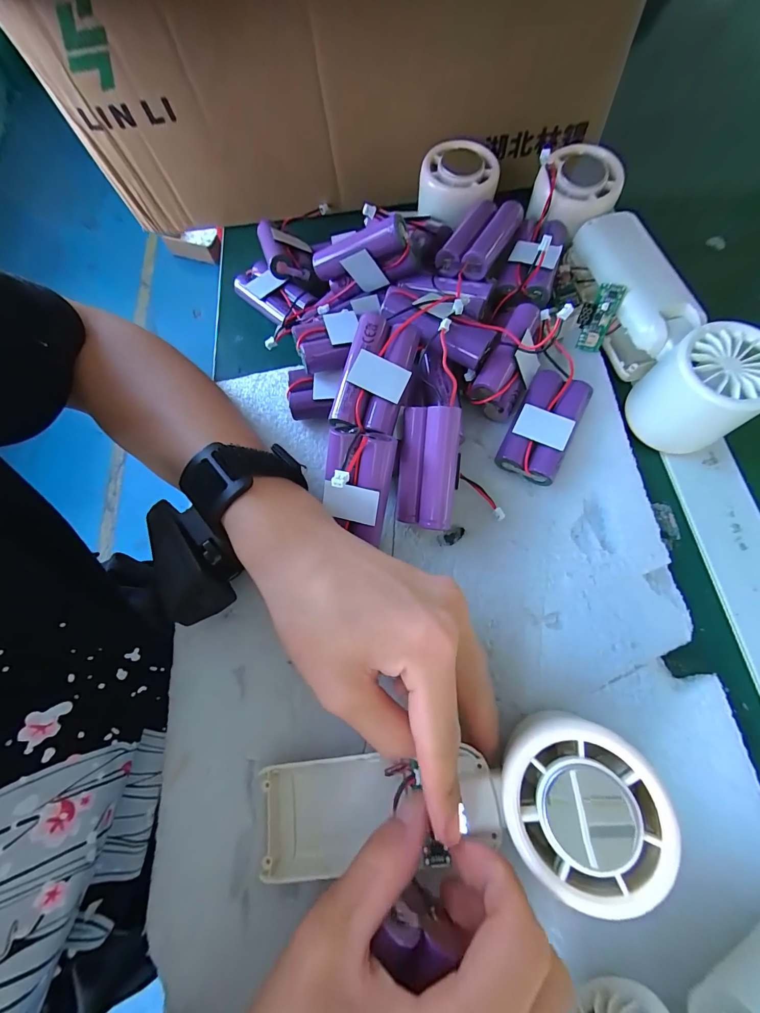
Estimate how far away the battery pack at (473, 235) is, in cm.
25.5
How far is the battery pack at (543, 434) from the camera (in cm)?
23.6
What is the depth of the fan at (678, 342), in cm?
23.7
